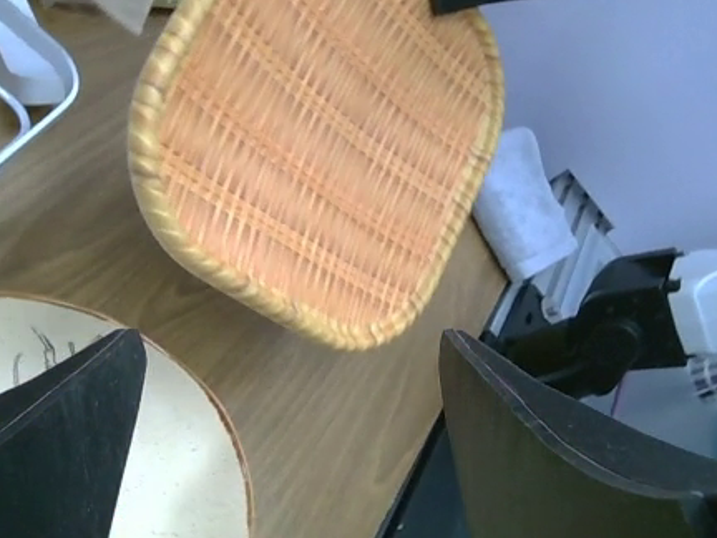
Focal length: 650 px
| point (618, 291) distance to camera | 0.462 m |
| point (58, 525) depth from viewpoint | 0.100 m |
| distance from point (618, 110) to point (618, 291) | 0.337 m |
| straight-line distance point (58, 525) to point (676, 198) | 0.776 m |
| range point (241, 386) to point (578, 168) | 0.548 m |
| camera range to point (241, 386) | 0.370 m |
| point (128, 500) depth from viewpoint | 0.291 m |
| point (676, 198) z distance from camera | 0.752 m |
